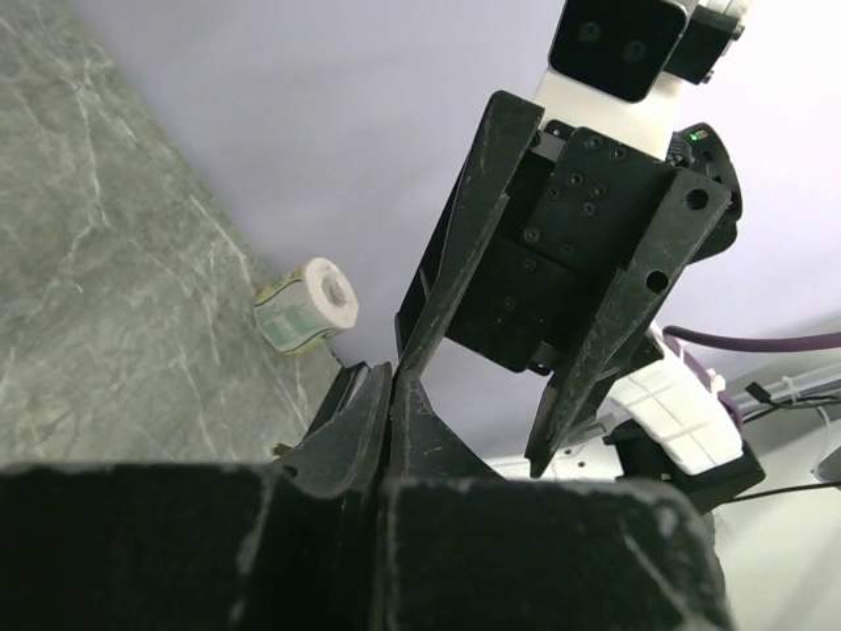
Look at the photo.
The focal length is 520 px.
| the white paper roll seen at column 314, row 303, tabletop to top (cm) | 9.7 |
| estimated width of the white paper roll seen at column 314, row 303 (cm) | 9.2 |
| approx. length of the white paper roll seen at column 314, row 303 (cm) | 12.9 |
